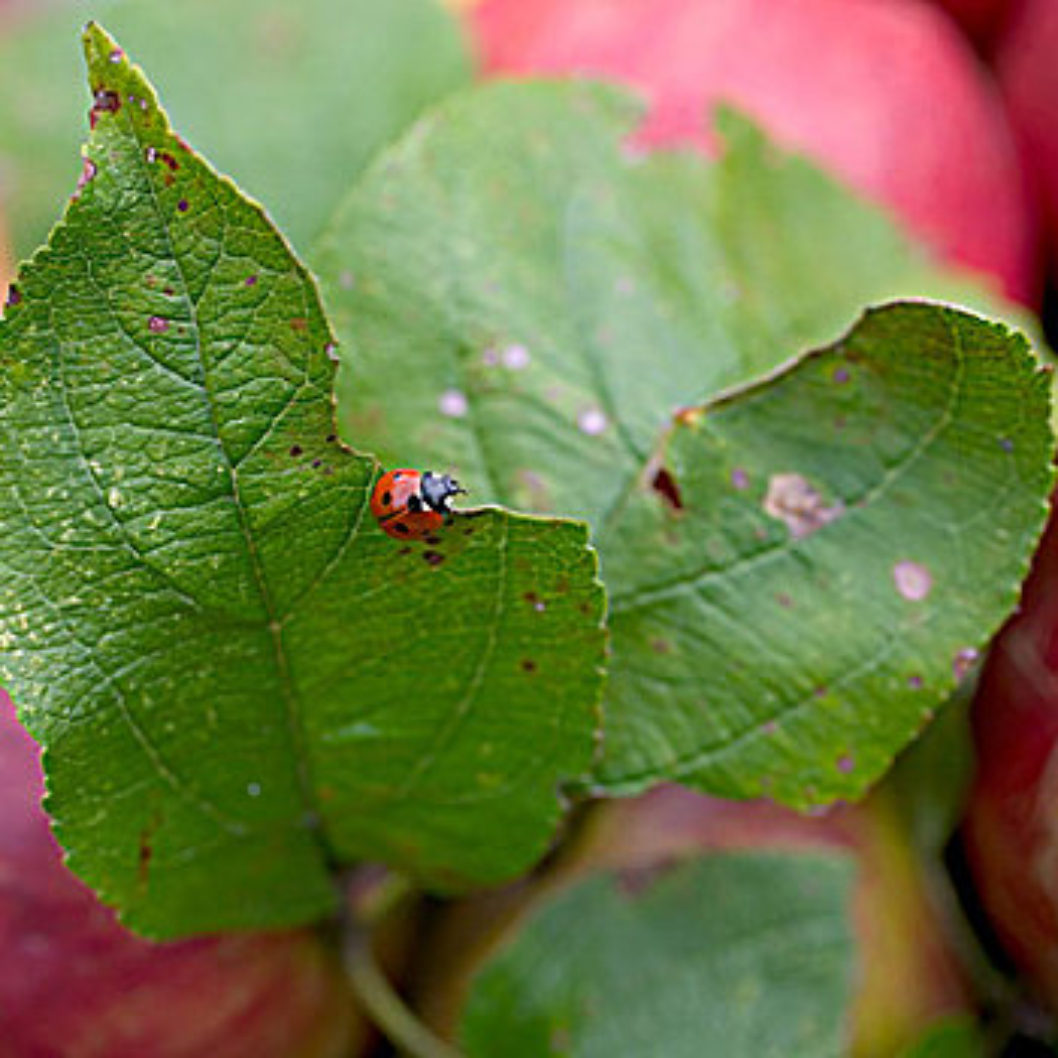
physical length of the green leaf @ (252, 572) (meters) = 0.072
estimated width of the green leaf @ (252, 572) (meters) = 0.046
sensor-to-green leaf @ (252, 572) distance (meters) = 0.197
